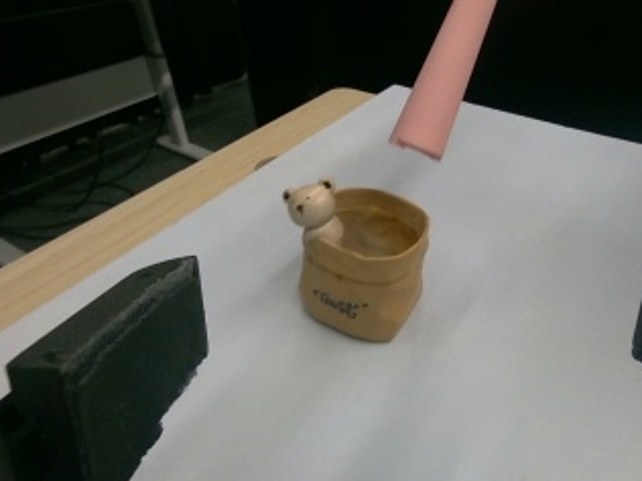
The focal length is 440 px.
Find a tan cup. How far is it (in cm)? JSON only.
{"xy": [360, 283], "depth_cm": 25.9}
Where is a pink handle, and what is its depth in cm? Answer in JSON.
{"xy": [423, 128], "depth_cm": 22.0}
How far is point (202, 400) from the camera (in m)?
0.261
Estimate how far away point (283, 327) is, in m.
0.306
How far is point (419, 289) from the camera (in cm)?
30.4
